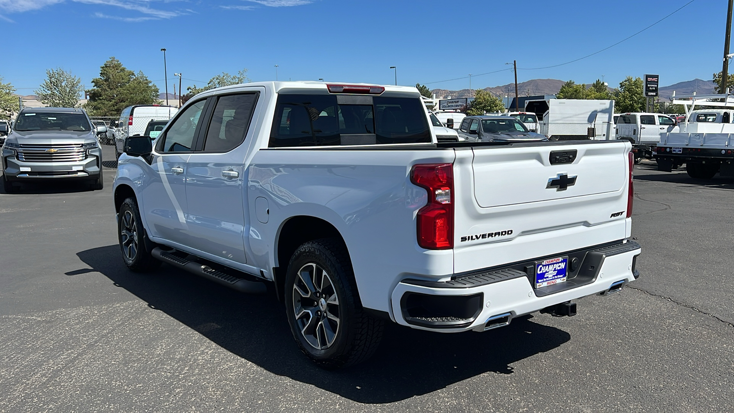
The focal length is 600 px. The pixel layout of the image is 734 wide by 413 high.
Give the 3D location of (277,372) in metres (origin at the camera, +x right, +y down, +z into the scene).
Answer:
(-0.60, 1.12, 4.05)

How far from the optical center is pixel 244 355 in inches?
171

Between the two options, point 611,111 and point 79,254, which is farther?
point 611,111

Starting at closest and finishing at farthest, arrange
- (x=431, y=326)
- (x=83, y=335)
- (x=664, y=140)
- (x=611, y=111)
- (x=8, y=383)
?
(x=431, y=326)
(x=8, y=383)
(x=83, y=335)
(x=664, y=140)
(x=611, y=111)

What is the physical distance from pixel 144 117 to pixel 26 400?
2257cm

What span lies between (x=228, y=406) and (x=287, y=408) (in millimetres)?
356

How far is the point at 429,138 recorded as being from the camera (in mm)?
5715

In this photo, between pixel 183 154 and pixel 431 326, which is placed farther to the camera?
pixel 183 154

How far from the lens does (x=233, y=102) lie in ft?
16.8

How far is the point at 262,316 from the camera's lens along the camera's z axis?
524 centimetres

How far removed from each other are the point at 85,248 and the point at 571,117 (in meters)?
26.8

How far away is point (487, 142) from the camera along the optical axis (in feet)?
15.2

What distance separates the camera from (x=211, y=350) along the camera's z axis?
4445mm

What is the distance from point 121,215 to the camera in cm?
688

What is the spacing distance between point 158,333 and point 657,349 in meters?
3.81

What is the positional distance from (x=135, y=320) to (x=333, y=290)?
218 cm

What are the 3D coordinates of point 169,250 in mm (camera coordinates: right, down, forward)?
(-2043, 459, 6223)

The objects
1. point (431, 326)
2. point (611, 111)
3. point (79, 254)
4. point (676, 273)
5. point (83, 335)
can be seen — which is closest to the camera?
point (431, 326)

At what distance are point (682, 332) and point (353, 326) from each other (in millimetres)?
2744

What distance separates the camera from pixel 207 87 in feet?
235

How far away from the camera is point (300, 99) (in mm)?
4867

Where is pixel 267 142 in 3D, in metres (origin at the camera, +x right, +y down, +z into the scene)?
(-0.77, -0.49, 4.62)

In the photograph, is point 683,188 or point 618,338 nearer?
point 618,338
